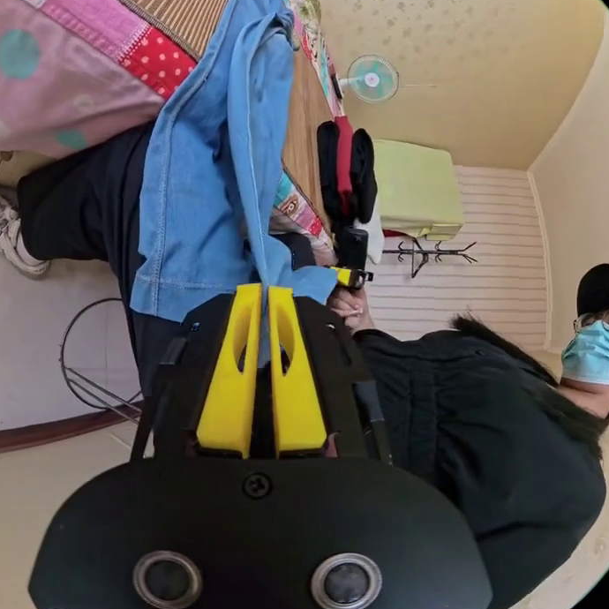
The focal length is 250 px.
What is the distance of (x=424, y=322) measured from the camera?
2888 millimetres

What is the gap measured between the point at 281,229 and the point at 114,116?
571 millimetres

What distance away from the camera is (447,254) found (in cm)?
257.2

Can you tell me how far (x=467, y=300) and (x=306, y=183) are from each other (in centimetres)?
286.4

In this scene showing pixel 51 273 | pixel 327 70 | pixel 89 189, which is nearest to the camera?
pixel 89 189

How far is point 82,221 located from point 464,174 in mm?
3775

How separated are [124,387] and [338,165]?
120.1 cm

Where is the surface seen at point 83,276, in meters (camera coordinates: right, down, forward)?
(-0.733, -0.086, 0.620)

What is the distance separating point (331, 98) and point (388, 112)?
1.131m

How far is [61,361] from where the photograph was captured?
55.3 centimetres

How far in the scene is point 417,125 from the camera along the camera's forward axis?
6.929 ft

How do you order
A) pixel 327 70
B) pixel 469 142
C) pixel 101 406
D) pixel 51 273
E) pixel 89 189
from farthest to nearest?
pixel 469 142 > pixel 327 70 > pixel 101 406 > pixel 51 273 > pixel 89 189

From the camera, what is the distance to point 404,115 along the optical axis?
1987 millimetres

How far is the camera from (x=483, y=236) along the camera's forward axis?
8.717 ft

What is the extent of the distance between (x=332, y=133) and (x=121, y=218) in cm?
90.7

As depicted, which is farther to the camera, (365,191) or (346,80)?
(346,80)

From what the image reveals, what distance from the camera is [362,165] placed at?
891 mm

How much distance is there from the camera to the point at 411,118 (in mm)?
2027

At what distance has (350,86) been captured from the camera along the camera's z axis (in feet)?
4.731

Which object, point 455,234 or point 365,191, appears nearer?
point 365,191

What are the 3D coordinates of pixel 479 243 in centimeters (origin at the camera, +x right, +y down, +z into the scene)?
(220.9, -72.0, 267.3)

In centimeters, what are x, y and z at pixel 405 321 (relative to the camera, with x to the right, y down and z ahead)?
(123.6, 21.5, 294.6)

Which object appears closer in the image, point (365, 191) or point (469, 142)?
point (365, 191)
